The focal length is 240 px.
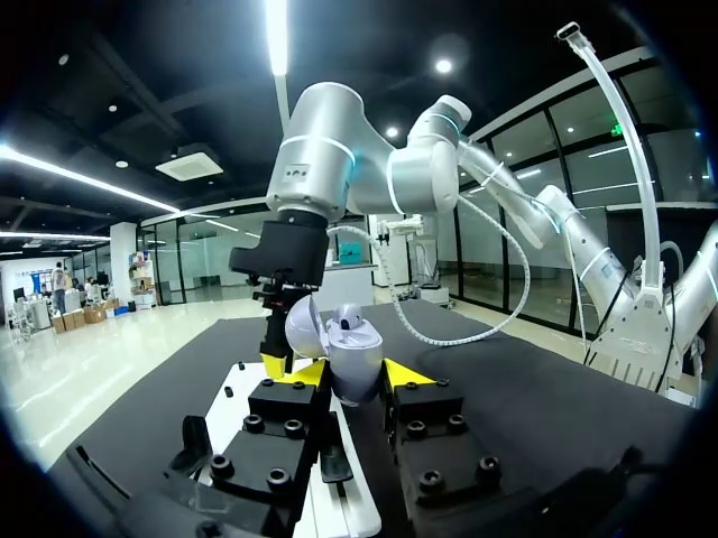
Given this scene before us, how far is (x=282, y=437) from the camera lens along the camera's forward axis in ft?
0.211

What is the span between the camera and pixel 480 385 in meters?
0.240

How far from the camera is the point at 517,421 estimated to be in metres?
0.156

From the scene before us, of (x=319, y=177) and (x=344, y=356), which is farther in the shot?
(x=319, y=177)

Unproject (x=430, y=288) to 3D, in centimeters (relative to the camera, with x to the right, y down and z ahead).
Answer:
(84.4, 19.6, 286.1)

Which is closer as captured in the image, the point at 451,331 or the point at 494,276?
the point at 451,331

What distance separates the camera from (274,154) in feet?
10.041

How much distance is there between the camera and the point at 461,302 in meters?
3.053

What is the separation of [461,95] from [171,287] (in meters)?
6.228

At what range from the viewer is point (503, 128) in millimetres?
1875

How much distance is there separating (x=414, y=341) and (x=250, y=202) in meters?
4.733

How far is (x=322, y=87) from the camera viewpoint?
240 mm

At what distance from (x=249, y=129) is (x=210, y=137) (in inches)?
21.89

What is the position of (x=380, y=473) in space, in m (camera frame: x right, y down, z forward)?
(0.014, 0.156, 0.134)

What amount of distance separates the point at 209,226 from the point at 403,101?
4.428m

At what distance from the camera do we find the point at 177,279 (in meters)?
4.063

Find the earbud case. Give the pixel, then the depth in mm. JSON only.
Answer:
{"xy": [359, 356], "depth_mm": 114}

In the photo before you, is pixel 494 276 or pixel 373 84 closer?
pixel 373 84
